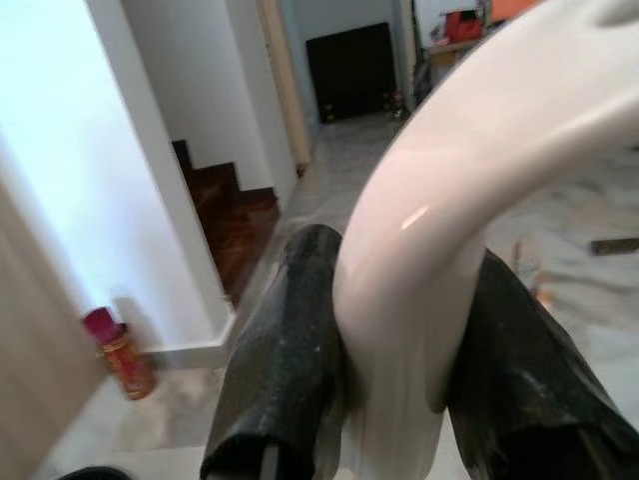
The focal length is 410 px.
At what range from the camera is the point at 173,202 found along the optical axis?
109.3 cm

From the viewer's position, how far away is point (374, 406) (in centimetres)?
6.9

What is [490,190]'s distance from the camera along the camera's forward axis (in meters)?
0.067

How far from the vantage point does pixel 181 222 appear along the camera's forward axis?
112.1 centimetres

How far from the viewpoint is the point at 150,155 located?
101.7 centimetres

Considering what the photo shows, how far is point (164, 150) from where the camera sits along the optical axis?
42.45 inches

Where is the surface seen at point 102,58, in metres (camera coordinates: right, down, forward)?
(-0.493, -0.401, 0.907)

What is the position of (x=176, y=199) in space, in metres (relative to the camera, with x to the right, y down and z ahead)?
(-0.398, -0.101, 1.111)

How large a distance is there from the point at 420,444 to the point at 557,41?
0.077 meters

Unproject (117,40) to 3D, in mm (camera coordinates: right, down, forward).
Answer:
(-483, -464, 955)

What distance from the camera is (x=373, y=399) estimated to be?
0.068 meters

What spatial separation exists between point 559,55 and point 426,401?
6.2 centimetres

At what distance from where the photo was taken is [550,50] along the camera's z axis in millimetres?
65

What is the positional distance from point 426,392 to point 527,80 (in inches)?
2.15

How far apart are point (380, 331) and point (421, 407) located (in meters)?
0.024

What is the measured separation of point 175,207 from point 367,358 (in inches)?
44.05

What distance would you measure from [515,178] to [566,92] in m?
0.014

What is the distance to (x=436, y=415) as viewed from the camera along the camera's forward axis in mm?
78
